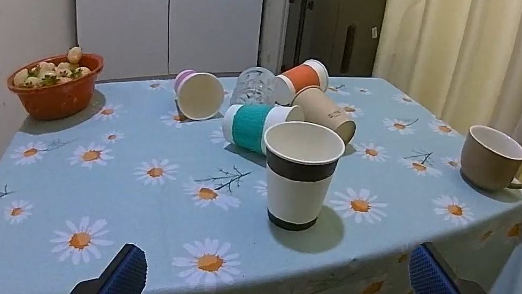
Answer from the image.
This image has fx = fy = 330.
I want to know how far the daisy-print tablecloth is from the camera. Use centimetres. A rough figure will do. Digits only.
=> 33
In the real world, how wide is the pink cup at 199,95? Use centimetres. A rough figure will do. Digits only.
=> 8
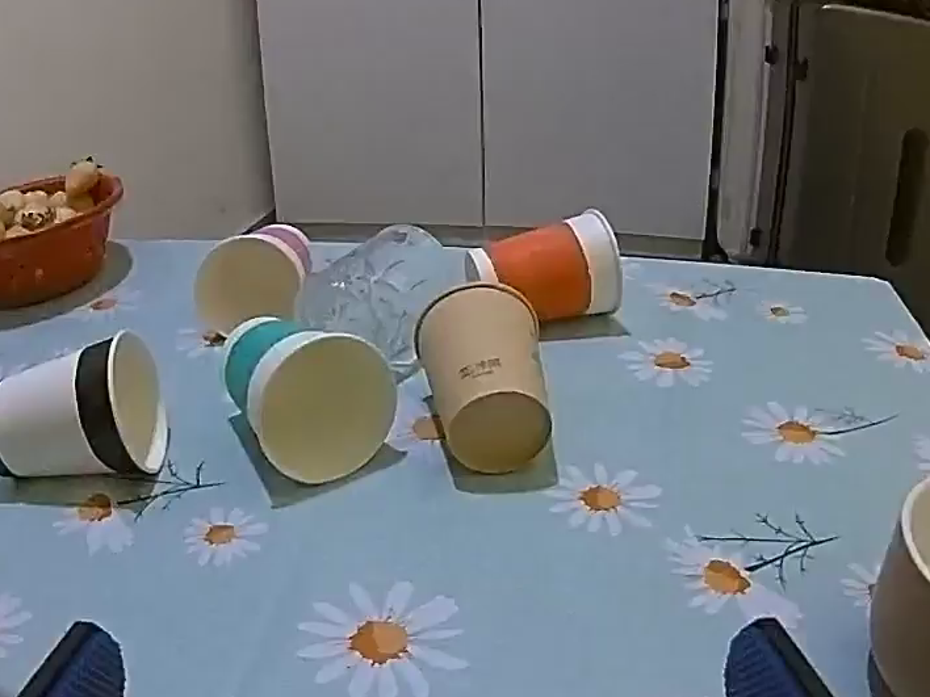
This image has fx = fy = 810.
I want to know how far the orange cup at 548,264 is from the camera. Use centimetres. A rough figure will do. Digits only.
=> 51
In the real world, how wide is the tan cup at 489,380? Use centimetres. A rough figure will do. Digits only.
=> 6
